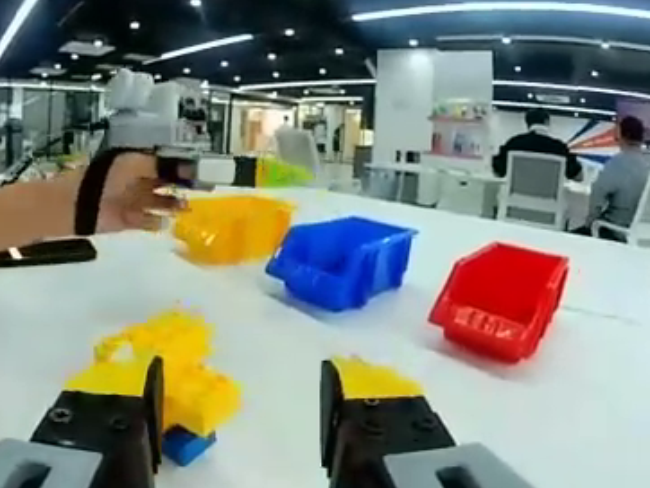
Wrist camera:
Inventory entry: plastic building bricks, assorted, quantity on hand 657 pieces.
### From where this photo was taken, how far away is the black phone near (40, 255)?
Looking through the camera, the black phone near (40, 255) is about 16.4 inches away.

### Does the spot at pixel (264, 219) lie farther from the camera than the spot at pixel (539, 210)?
No.

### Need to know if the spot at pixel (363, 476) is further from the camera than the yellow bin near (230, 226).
No.

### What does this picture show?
A gripper is held over a white table with yellow, blue and red plastic bins and a pile of yellow blocks, in an office where people sit in the background.

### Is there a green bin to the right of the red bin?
No, there isn't.

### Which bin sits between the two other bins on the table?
The blue bin is between the yellow bin and the red bin.

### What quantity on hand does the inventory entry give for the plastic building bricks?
657 pieces

